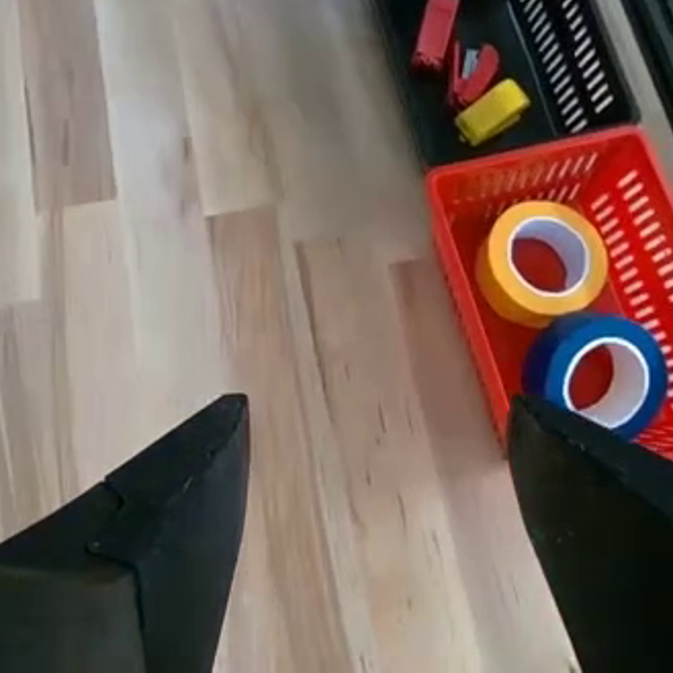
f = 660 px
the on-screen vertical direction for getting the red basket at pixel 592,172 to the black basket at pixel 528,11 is up
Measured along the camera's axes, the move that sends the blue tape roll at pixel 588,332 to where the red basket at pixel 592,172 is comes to 1.9 centimeters right, 8.1 centimeters up and 4.2 centimeters forward.
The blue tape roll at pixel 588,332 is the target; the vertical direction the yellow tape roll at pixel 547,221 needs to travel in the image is down.
